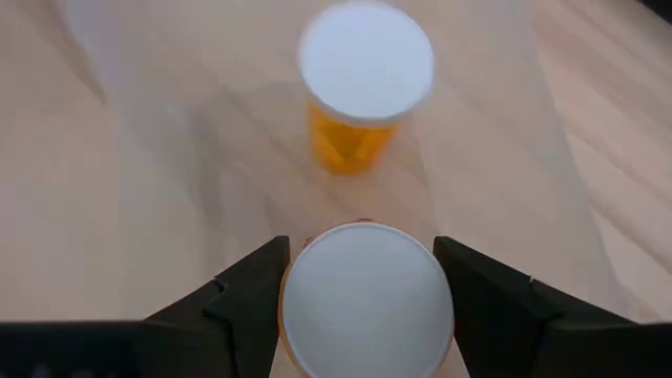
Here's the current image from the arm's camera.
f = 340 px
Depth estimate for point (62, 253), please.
16.2 cm
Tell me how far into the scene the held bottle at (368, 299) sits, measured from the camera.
9.0 cm
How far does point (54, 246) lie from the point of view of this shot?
16.2 cm
